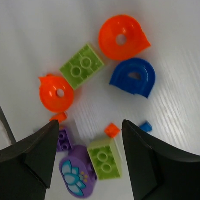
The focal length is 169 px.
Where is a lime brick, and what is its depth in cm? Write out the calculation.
Position in the image: (104, 157)
Edge pixels: (99, 139), (112, 178)
Apparent span = sqrt((112 - 99)**2 + (178 - 139)**2) = 41 px
True span ~ 5.2 cm
Depth = focal length * true span / apparent span = 169 * 5.2 / 41 = 21.4 cm
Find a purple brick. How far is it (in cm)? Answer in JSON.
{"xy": [64, 139], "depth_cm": 22.6}
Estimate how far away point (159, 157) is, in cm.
6.9
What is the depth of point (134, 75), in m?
0.194
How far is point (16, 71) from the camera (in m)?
0.242
